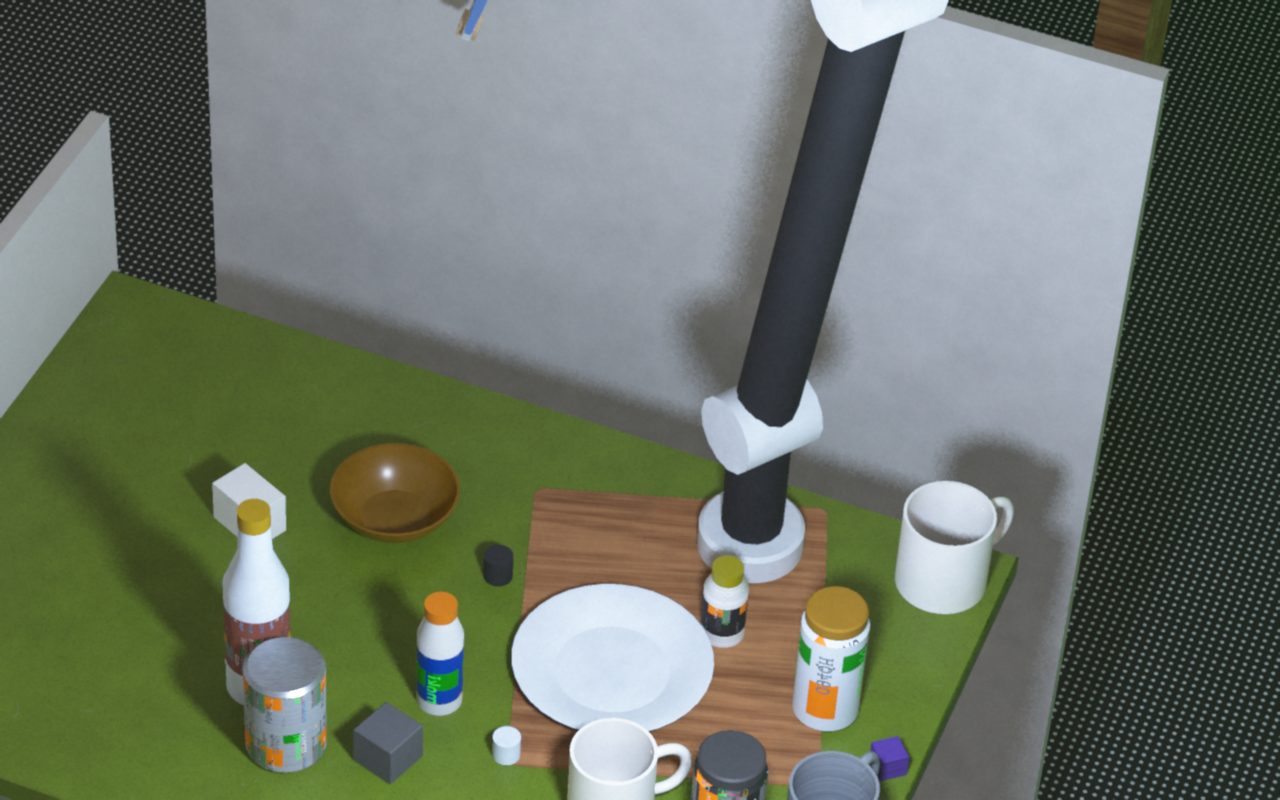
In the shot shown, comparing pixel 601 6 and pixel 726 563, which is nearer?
pixel 726 563

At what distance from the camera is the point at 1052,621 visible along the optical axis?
426.5cm

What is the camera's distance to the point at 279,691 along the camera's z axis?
3520 millimetres

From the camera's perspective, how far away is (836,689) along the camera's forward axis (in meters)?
3.614

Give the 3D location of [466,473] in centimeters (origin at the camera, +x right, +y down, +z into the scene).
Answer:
(-17.1, 7.2, 388.1)

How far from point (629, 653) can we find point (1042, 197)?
620mm

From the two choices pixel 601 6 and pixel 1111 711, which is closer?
pixel 601 6

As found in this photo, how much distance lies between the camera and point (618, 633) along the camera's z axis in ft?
12.242

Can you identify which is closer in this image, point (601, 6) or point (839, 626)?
point (839, 626)

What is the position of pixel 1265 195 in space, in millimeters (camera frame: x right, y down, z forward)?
(873, -285, 5510)

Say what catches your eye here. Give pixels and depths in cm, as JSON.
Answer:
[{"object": "cube", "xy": [890, 758], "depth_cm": 360.8}, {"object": "mug", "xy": [948, 545], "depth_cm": 383.2}]

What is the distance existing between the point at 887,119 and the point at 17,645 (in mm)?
989

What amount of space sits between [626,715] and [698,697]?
2.71 inches

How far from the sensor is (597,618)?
373.9cm

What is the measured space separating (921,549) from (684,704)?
10.83 inches

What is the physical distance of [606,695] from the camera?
3675 millimetres

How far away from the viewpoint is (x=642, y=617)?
3.740 m

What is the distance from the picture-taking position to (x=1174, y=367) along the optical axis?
525.0 centimetres
